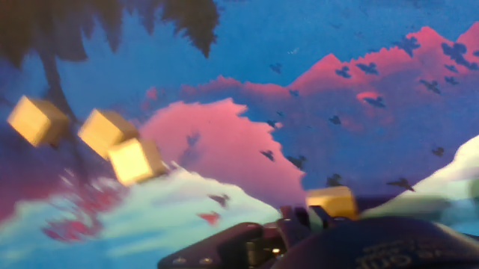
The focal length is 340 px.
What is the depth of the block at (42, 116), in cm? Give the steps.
Actual size ~ 4.0 cm
Edge pixels: (24, 138), (53, 104)
Size in the image = sqrt((53 - 24)**2 + (138 - 104)**2) = 45 px
Depth = focal length * actual size / size in the image = 340 * 4.0 / 45 = 30.2 cm
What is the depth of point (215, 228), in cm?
30.8
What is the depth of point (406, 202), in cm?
27.7
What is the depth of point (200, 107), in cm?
30.8
